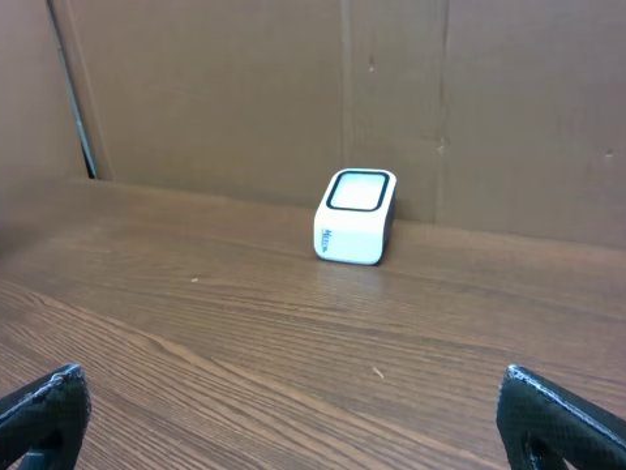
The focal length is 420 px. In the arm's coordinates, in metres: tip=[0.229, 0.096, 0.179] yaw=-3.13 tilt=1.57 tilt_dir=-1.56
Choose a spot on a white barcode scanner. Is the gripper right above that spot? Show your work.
White barcode scanner: at (354, 216)
Going straight down, the gripper lands: below the image
Offset right in the image ≈ 0.068 m
Offset up in the image ≈ 0.413 m
Image right, in the arm's axes = (cos(yaw), sin(yaw)) = (cos(-3.13), sin(-3.13)) = (-1.000, -0.012)
Image up, in the arm's axes = (-sin(yaw), cos(yaw)) = (0.012, -1.000)
Move = offset right × image right + offset up × image up = 0.068 × (-1.000, -0.012) + 0.413 × (0.012, -1.000) = (-0.063, -0.414) m
Goal = tip + move = (0.229, 0.096) + (-0.063, -0.414) = (0.166, -0.318) m
Distance to move = √((-0.063)² + (-0.414)²) = 0.419 m
Lined up (within 0.02 m)? 0.419 ≥ 0.02, so no
